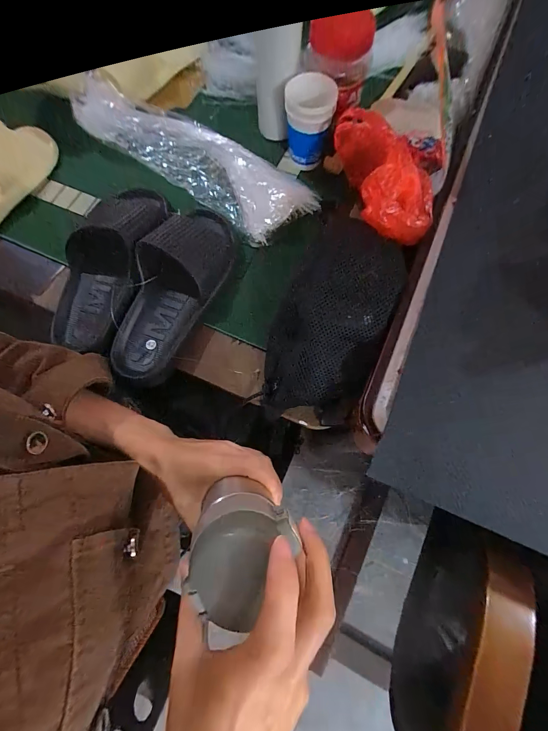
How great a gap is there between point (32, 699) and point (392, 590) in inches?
40.74

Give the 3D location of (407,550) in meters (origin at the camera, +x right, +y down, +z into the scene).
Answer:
(0.413, 0.574, 0.958)

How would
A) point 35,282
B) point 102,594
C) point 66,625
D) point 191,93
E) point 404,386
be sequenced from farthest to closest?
point 191,93
point 35,282
point 404,386
point 102,594
point 66,625

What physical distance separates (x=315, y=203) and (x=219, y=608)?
0.494 meters

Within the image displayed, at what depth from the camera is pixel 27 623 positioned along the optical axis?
0.530 feet

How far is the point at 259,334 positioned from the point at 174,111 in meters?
0.413

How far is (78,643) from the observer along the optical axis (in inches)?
6.88

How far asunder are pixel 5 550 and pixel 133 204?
16.85 inches

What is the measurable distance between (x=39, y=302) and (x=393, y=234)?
0.495 metres

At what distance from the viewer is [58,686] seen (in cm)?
16.0

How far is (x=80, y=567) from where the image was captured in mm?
194

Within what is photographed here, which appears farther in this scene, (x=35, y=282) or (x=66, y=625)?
(x=35, y=282)

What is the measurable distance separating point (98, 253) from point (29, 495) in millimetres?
351

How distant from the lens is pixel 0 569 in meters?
0.165

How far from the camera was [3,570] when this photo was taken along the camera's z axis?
166 millimetres

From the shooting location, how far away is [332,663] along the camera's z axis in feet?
2.922

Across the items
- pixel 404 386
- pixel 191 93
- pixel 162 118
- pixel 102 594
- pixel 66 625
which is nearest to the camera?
pixel 66 625

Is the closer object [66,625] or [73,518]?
[66,625]

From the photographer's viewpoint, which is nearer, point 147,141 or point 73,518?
point 73,518

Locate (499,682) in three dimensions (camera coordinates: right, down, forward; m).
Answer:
(0.254, 0.356, 0.346)

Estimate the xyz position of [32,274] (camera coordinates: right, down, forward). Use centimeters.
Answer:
(-35.5, -13.3, 45.3)

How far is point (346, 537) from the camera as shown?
38.48 inches

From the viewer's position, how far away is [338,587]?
912 millimetres
